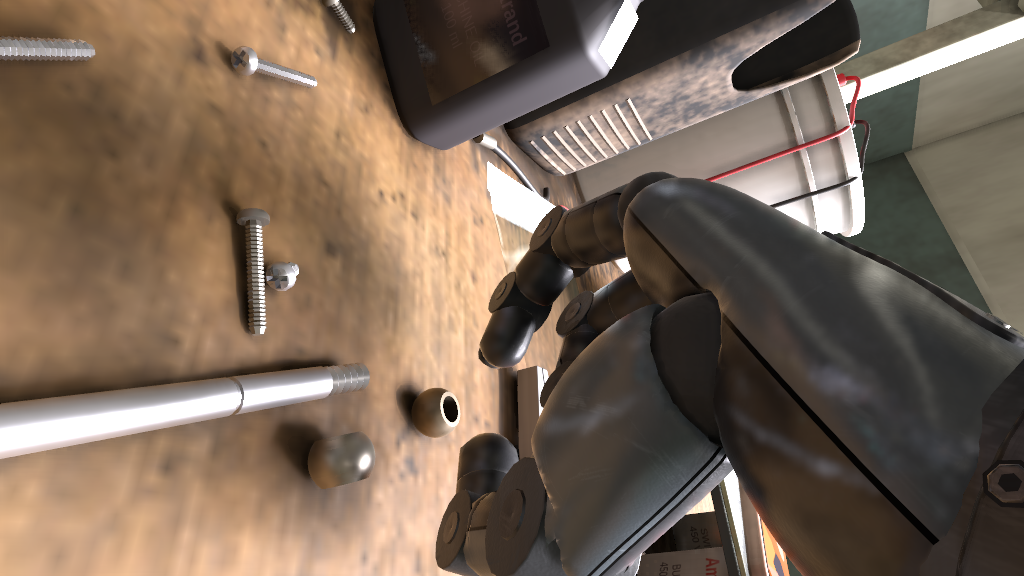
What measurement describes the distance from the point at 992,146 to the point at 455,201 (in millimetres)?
1751

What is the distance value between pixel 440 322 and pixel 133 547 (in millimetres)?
120

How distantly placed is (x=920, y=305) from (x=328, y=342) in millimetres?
131

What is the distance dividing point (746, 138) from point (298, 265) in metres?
0.333

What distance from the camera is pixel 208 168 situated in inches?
5.23

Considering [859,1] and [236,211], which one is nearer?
[236,211]

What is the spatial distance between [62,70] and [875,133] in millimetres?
1737

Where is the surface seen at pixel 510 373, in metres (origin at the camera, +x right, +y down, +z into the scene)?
(-0.001, 0.038, 0.244)

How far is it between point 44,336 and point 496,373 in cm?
15.9

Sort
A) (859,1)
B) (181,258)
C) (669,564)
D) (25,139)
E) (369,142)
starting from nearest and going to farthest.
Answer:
1. (25,139)
2. (181,258)
3. (369,142)
4. (669,564)
5. (859,1)

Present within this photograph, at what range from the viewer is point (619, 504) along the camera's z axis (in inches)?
3.50

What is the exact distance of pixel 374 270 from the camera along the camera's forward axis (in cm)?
17.9

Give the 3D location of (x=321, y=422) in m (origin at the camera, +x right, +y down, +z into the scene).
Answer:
(-0.048, 0.034, 0.141)

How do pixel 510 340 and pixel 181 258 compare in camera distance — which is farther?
pixel 510 340

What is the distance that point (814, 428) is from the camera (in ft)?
0.200

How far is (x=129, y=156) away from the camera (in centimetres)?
11.6

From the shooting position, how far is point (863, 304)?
2.65 inches

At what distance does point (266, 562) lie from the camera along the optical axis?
0.383 feet

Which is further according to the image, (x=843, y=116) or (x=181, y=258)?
(x=843, y=116)

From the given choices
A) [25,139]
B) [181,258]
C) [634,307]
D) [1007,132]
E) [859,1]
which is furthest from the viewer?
[1007,132]

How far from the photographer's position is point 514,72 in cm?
20.1

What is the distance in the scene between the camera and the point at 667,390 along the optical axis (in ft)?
0.278

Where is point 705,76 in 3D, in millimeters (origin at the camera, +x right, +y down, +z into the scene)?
(104, -113, 298)
